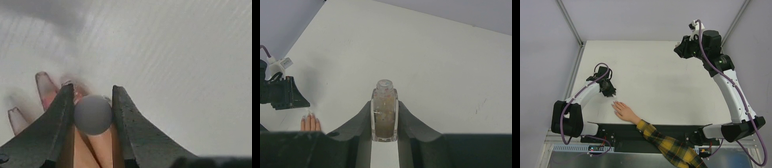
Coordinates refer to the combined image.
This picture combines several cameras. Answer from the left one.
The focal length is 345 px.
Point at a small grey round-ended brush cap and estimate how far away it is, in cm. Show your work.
Pixel: (94, 115)
Endpoints: (93, 95), (93, 135)
Span in the image = 135 - 95 = 40 px
Real span ≈ 1.4 cm
Distance = focal length * real span / span in the image = 345 * 1.4 / 40 = 12.1 cm
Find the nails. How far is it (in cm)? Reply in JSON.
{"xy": [45, 87], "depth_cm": 18.6}
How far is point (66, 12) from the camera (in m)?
0.17
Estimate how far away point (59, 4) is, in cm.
16.4
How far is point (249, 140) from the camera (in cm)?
26.0
